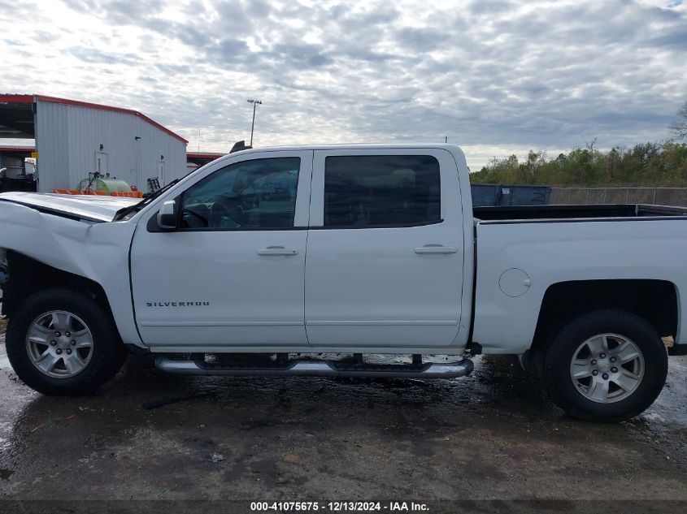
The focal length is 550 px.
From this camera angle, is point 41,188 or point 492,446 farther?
point 41,188

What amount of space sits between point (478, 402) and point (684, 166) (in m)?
42.1

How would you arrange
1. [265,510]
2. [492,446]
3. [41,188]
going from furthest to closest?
[41,188]
[492,446]
[265,510]

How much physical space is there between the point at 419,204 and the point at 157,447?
2467 mm

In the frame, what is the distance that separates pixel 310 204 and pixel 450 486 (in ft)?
6.90

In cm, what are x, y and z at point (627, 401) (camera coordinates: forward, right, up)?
(400, 205, -105)

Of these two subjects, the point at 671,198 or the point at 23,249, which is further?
the point at 671,198

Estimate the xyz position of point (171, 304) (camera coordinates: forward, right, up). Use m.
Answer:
(4.09, -1.27, -0.35)

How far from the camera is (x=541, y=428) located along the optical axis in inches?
160

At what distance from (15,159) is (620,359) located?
4460 cm

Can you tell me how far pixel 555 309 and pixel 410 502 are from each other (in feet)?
6.36

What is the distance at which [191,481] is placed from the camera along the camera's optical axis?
10.7ft

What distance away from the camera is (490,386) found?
4961mm

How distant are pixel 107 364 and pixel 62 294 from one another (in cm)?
64

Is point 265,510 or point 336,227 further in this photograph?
point 336,227

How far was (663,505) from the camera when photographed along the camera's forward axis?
307cm

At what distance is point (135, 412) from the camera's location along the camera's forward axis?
13.9 feet

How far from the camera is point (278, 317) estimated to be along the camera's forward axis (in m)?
4.04

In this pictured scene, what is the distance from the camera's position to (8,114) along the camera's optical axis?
22.3m

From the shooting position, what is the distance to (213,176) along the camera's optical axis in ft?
13.6

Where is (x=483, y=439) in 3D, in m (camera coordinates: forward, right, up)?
(3.86, 0.98, -1.28)

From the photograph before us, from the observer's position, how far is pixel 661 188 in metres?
23.3

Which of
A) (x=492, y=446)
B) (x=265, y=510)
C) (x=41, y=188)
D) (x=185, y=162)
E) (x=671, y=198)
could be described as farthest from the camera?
(x=185, y=162)
